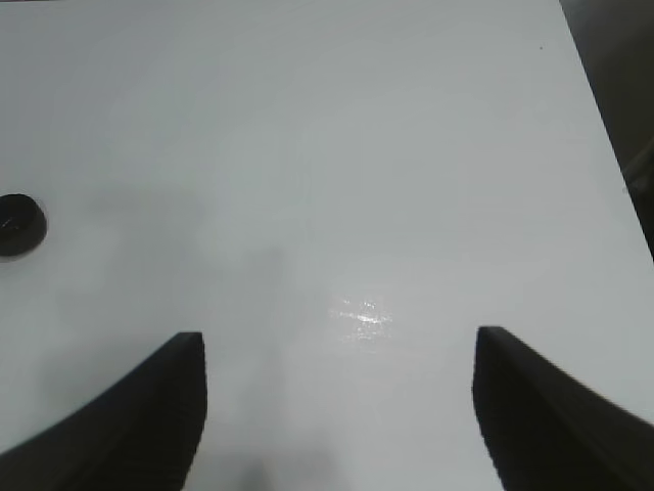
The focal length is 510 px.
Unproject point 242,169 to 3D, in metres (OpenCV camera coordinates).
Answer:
(-0.074, -0.051, 0.448)

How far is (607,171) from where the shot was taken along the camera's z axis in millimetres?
465

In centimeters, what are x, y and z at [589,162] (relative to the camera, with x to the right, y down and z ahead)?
(23.9, -6.0, 47.0)

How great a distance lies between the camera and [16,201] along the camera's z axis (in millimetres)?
392

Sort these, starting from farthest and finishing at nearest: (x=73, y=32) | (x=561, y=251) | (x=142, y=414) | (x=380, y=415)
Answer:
(x=73, y=32) > (x=561, y=251) > (x=380, y=415) > (x=142, y=414)

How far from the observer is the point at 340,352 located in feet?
1.176

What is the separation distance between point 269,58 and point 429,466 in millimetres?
407

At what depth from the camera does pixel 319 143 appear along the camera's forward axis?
469 mm

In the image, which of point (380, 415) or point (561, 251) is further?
point (561, 251)

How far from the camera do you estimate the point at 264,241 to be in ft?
1.334

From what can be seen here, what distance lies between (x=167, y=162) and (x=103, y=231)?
82 mm

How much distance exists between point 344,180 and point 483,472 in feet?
0.802

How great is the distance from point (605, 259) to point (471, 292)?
0.383 feet

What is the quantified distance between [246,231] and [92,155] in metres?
0.158

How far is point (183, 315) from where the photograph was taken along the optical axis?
0.369 meters

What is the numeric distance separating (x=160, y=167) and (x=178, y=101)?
0.082m

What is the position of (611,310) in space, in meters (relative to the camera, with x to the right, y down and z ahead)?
(0.213, 0.062, 0.386)

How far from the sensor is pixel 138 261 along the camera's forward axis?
0.392m

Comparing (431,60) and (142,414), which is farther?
(431,60)

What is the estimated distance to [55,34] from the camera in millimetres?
538

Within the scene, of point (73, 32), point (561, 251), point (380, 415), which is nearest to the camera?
point (380, 415)

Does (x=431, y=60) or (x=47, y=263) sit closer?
(x=47, y=263)

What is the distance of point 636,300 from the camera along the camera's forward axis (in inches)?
15.43
